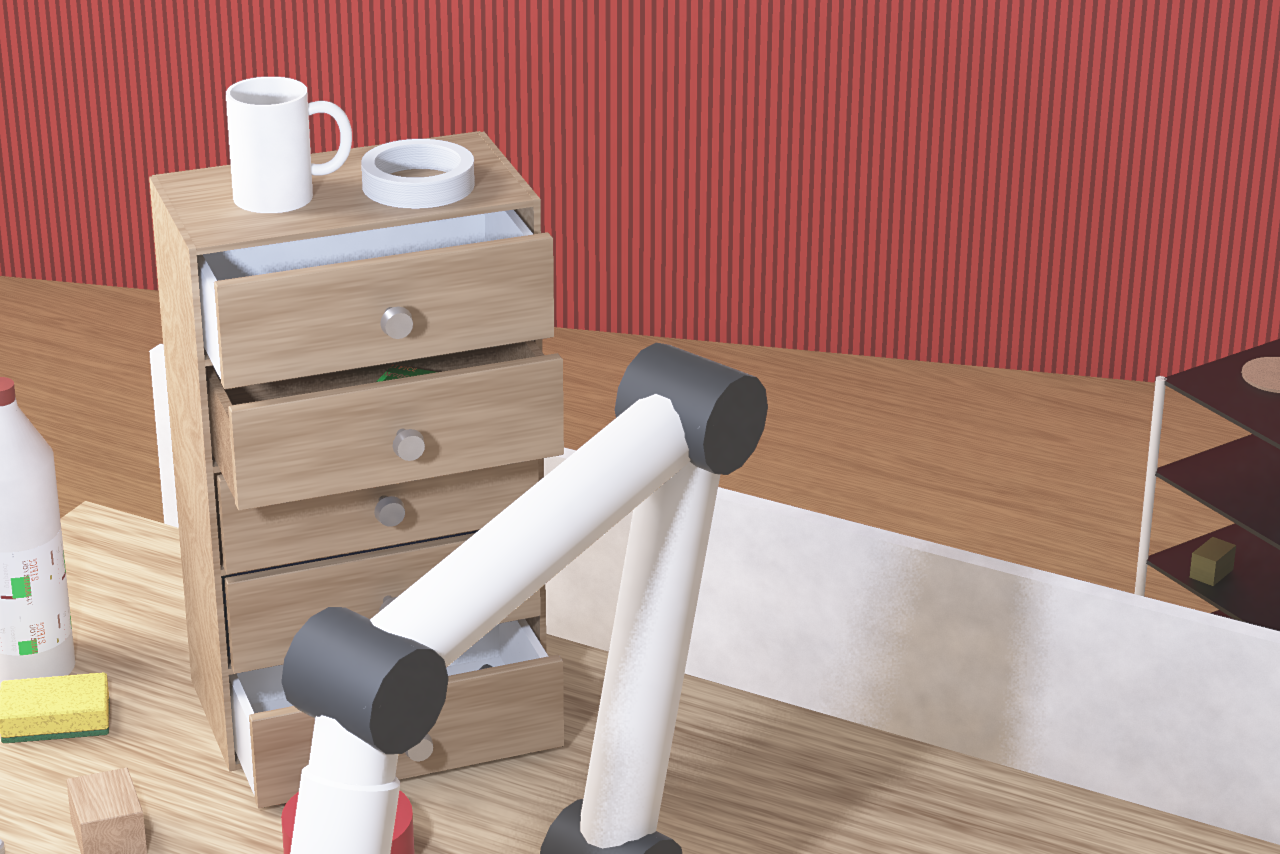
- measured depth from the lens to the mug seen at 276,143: 2.45 meters
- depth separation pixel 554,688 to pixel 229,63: 2.52 meters
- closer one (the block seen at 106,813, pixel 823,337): the block seen at 106,813
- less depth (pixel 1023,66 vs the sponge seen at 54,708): the sponge seen at 54,708
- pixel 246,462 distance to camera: 2.43 meters
